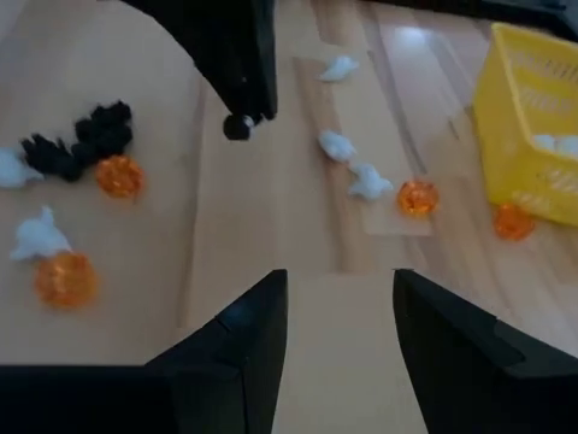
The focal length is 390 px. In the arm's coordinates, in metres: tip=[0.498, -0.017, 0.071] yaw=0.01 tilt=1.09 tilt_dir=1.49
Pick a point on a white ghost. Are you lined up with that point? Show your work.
White ghost: pixel (42, 241)
Where the gripper would land if lowered straight down: (296, 377)
Offset right in the picture ≈ -0.115 m
Offset up in the picture ≈ 0.044 m
Picture right, in the arm's axes = (cos(yaw), sin(yaw)) = (cos(0.01), sin(0.01)) = (1.000, 0.010)
Picture up, in the arm's axes = (-sin(yaw), cos(yaw)) = (-0.010, 1.000)
Move = offset right · picture right + offset up · picture up = -0.115 · (1.000, 0.010) + 0.044 · (-0.010, 1.000) = (-0.115, 0.043) m
Target = tip + move = (0.498, -0.017) + (-0.115, 0.043) = (0.383, 0.026) m
Distance to move = √((-0.115)² + 0.043²) = 0.123 m
Lined up (within 0.02 m)? 0.123 ≥ 0.02, so no
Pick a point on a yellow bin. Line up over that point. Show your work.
Yellow bin: pixel (559, 88)
Where the gripper would land if lowered straight down: (296, 377)
Offset right in the picture ≈ 0.206 m
Offset up in the picture ≈ 0.230 m
Picture right, in the arm's axes = (cos(yaw), sin(yaw)) = (cos(0.01), sin(0.01)) = (1.000, 0.010)
Picture up, in the arm's axes = (-sin(yaw), cos(yaw)) = (-0.010, 1.000)
Move = offset right · picture right + offset up · picture up = 0.206 · (1.000, 0.010) + 0.230 · (-0.010, 1.000) = (0.204, 0.232) m
Target = tip + move = (0.498, -0.017) + (0.204, 0.232) = (0.702, 0.215) m
Distance to move = √(0.204² + 0.232²) = 0.309 m
Lined up already (within 0.02 m)? 0.309 ≥ 0.02, so no
